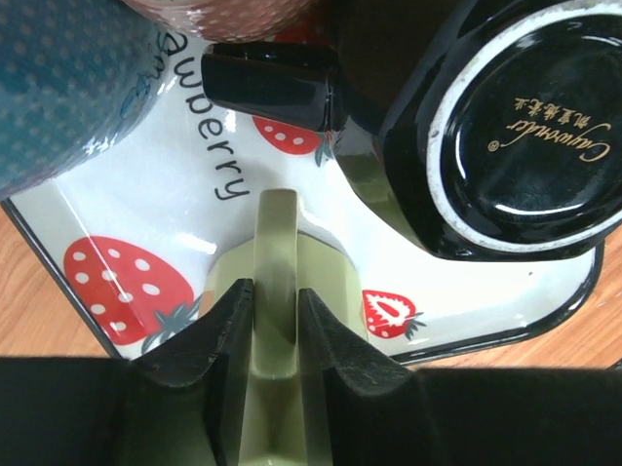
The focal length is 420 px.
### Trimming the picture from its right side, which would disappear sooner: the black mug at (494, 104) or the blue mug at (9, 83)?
The black mug

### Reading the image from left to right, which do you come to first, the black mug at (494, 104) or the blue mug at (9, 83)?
The blue mug

